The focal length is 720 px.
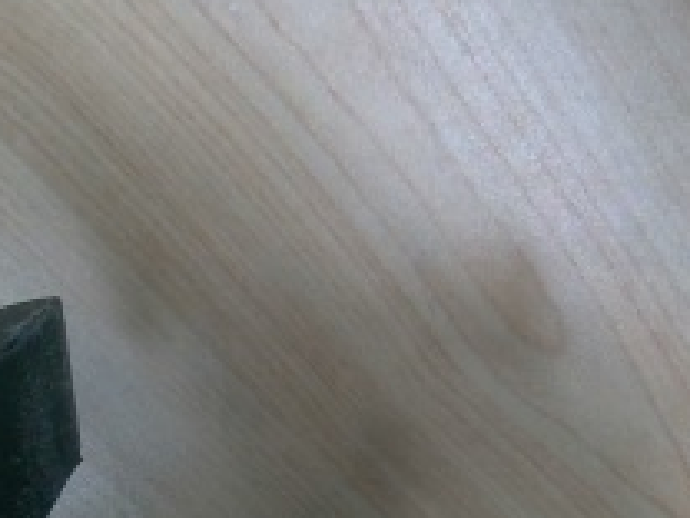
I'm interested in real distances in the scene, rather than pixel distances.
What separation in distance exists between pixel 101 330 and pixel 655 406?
0.319ft

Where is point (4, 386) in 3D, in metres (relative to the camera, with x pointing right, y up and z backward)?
(-0.036, -0.013, -0.075)

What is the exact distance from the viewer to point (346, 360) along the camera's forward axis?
4.75 inches

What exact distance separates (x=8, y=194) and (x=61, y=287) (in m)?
0.016

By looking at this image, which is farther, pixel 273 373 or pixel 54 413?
pixel 273 373

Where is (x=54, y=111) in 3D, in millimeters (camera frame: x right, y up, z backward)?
(-43, 22, -109)

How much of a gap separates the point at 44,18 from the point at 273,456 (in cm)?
7.7

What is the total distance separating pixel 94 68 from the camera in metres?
0.109

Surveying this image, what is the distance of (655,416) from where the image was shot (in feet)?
0.422

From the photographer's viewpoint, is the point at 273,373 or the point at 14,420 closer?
the point at 14,420

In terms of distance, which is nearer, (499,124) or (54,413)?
(54,413)

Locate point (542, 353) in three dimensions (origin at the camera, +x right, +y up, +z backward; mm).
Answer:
(34, -16, -124)

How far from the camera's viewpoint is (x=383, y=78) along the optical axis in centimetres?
11.3

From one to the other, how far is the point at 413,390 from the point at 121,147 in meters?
0.061

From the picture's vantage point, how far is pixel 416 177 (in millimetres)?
117

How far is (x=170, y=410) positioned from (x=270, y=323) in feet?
0.073

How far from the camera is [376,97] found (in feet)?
0.373

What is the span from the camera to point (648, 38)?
0.383ft

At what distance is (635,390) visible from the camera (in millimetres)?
127

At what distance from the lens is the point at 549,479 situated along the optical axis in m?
0.129

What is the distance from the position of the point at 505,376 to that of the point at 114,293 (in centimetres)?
6.7
